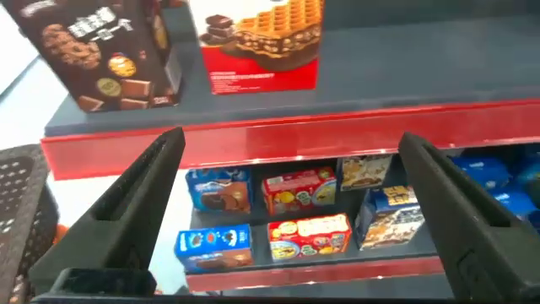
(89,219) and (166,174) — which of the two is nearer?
(89,219)

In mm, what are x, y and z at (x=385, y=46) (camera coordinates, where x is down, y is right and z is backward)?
(-115, 120, -286)

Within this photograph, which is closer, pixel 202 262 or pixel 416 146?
pixel 416 146

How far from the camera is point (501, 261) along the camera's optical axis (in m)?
0.07

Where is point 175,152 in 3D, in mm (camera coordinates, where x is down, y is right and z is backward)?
(-2, -39, -114)

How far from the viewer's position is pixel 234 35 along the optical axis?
0.653 feet

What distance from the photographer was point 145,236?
88 millimetres

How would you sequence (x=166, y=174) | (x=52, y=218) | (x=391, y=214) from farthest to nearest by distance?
(x=391, y=214) > (x=52, y=218) > (x=166, y=174)

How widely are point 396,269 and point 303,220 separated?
207 mm

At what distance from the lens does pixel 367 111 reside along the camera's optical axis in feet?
0.77

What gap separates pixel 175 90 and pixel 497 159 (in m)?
0.55

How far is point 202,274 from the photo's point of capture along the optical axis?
52.1 centimetres

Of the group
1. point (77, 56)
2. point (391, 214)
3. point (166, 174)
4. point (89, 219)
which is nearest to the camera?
point (89, 219)

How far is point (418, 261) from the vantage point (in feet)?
1.68

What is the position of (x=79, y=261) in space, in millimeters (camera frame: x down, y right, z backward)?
(25, -46, -66)

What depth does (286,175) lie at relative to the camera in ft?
1.86

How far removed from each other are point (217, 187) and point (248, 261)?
6.21 inches

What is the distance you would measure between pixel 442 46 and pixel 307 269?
41.8 centimetres

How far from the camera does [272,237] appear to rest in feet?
1.59

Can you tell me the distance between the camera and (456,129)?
0.24m

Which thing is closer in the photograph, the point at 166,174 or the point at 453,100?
the point at 166,174

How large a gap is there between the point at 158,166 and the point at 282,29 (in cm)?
14.9
